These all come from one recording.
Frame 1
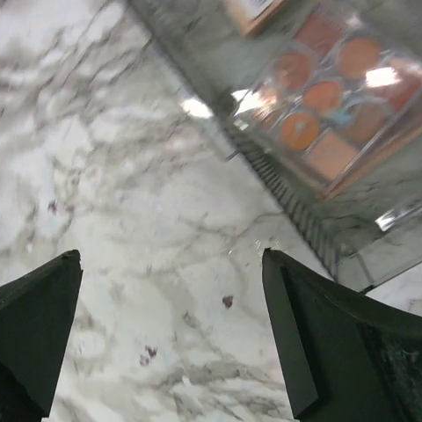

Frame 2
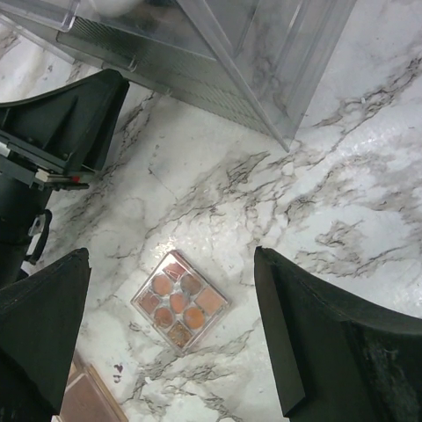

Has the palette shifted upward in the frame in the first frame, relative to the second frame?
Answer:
yes
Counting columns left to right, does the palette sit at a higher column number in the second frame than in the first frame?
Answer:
no
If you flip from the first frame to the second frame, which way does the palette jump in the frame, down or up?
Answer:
down
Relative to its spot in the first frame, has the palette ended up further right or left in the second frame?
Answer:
left
